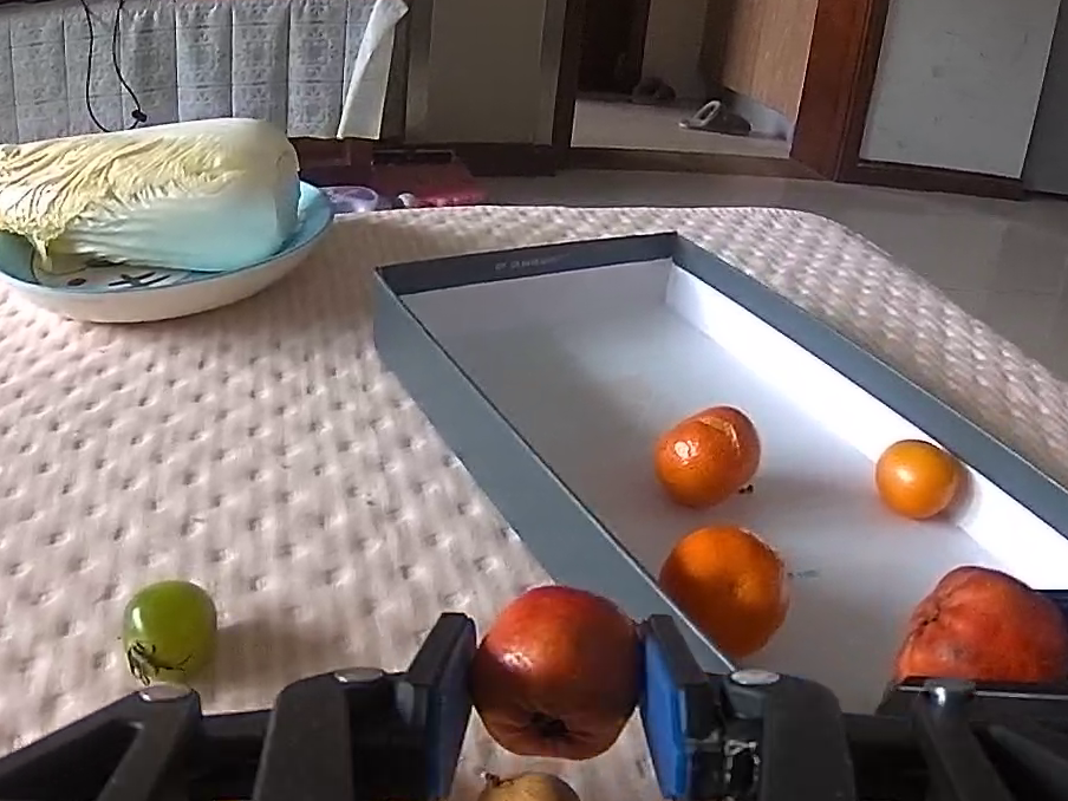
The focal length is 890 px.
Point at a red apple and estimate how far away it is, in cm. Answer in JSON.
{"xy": [558, 685], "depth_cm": 13.7}
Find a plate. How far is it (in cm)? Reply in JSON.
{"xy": [160, 293], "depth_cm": 38.2}
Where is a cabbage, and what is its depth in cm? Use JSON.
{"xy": [147, 190], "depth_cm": 41.5}
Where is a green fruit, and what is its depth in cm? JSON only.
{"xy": [167, 625], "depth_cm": 22.8}
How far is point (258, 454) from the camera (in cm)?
33.5
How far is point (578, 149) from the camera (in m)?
2.445
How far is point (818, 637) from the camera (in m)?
0.276
